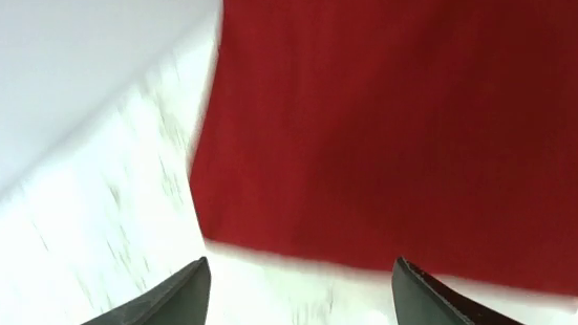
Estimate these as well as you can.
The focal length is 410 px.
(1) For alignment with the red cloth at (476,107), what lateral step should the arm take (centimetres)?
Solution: 8.3 right
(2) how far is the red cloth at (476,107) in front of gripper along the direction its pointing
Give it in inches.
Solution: 3.2
